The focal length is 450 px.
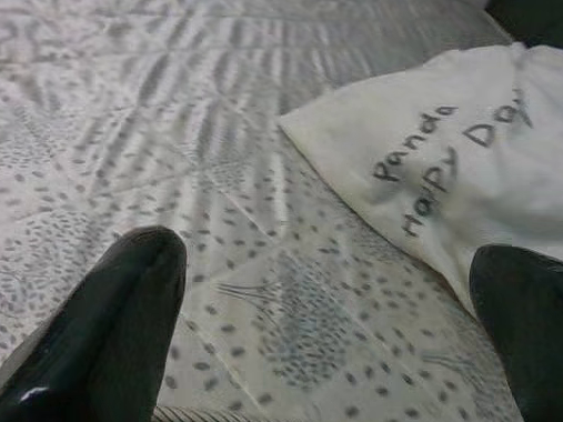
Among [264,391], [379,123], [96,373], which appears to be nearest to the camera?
[96,373]

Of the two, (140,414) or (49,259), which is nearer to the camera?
(140,414)

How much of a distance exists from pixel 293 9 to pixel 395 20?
287 millimetres

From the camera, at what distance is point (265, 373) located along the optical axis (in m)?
0.267

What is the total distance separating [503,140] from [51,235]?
0.319 m

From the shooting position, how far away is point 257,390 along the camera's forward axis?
10.17 inches

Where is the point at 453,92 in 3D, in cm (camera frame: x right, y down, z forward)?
(14.3, -9.8, 37.0)

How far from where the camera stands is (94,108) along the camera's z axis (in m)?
0.415

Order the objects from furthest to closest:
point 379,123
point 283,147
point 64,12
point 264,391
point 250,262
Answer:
point 64,12
point 283,147
point 379,123
point 250,262
point 264,391

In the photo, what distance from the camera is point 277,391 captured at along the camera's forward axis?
0.857ft

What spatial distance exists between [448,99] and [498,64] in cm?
5.8

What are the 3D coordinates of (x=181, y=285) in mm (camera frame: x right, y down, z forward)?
(-22, 17, 101)

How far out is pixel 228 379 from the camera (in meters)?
0.259

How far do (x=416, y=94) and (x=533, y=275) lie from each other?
1.109 feet

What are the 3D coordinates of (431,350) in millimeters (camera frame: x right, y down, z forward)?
(108, 100, 316)

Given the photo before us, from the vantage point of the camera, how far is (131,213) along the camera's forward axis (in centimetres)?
33.3

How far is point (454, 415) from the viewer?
0.923ft

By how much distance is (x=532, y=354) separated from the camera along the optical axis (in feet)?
0.251

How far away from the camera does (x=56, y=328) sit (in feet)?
0.210

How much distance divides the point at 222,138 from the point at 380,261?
19.0cm

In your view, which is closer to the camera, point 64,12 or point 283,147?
point 283,147

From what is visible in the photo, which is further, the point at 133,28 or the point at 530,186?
the point at 133,28

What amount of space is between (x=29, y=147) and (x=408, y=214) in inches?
11.85
